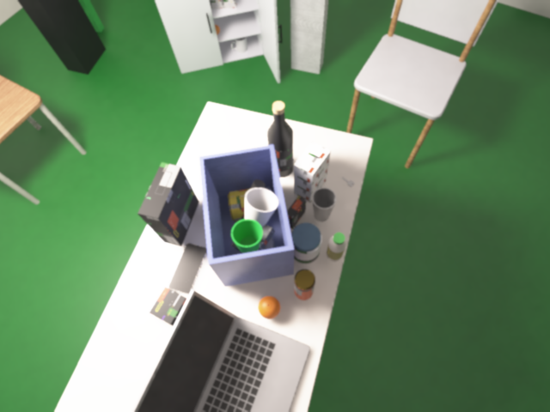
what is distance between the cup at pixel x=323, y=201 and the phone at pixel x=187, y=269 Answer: ~44.3 cm
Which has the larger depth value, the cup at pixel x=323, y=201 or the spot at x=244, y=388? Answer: the cup at pixel x=323, y=201
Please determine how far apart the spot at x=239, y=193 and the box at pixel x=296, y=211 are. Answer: ~17.4 cm
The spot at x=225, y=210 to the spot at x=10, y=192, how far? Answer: ~168.7 cm
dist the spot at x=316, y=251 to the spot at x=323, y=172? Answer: ~24.3 cm
